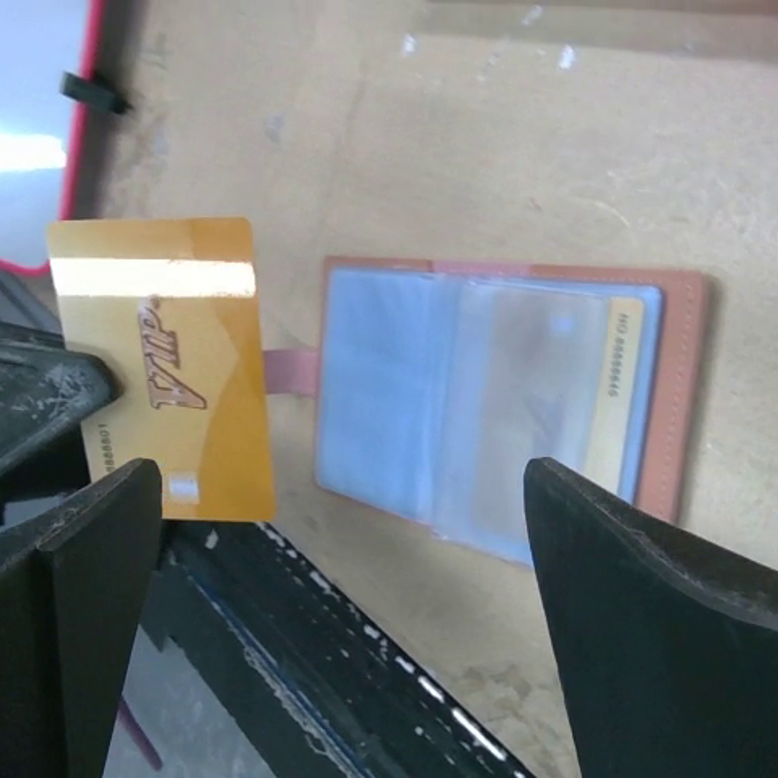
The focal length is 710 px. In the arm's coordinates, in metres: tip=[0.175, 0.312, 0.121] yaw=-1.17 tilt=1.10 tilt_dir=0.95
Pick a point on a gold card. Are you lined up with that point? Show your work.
Gold card: pixel (151, 276)
Spot straight below the gripper: (580, 440)
Error right in the image ≈ -0.053 m
Error up in the image ≈ 0.045 m
Image right, in the arm's axes = (cos(yaw), sin(yaw)) = (cos(-1.17), sin(-1.17)) = (0.390, -0.921)
Image up, in the arm's axes = (-sin(yaw), cos(yaw)) = (0.921, 0.390)
Move = error right · image right + error up · image up = -0.053 · (0.390, -0.921) + 0.045 · (0.921, 0.390) = (0.021, 0.066) m
Target = tip + move = (0.175, 0.312) + (0.021, 0.066) = (0.196, 0.378) m
Length of the move = √(0.021² + 0.066²) = 0.069 m
Lined up (within 0.02 m)? 0.069 ≥ 0.02, so no
